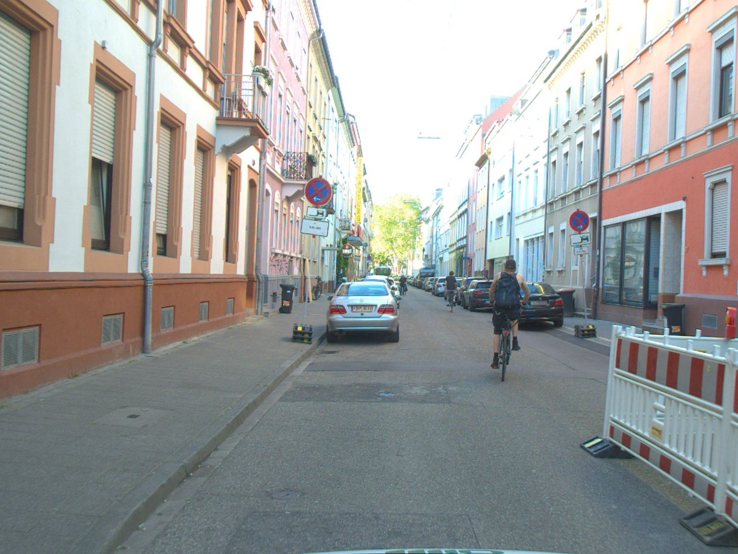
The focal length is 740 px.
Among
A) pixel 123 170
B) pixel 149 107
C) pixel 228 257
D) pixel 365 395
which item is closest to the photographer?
pixel 365 395

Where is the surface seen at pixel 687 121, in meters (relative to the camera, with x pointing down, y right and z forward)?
(-4.08, 8.78, 20.10)

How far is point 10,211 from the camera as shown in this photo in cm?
814

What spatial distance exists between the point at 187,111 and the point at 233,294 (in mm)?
5601

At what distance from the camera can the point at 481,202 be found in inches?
2511

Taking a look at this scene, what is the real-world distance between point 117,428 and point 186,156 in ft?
26.7

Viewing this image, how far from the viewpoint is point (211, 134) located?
15859mm

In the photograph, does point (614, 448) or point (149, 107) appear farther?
point (149, 107)

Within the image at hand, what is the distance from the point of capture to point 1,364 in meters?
7.46

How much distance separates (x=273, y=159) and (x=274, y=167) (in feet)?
0.94

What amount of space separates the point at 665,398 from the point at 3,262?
6.27m

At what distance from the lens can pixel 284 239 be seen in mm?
27878

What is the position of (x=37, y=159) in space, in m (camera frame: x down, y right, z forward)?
(-1.22, -3.60, 8.26)

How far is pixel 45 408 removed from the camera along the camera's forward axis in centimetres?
746

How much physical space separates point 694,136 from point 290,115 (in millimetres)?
14542

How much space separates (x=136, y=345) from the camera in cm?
1135

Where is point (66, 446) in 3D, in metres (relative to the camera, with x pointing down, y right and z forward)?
(1.26, -2.36, 5.96)

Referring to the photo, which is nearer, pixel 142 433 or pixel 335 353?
pixel 142 433

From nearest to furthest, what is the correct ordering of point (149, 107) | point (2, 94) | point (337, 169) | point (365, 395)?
1. point (2, 94)
2. point (365, 395)
3. point (149, 107)
4. point (337, 169)

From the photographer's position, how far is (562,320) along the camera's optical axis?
24675mm

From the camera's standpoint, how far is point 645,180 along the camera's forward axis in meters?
23.3

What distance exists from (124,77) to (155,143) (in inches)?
59.1
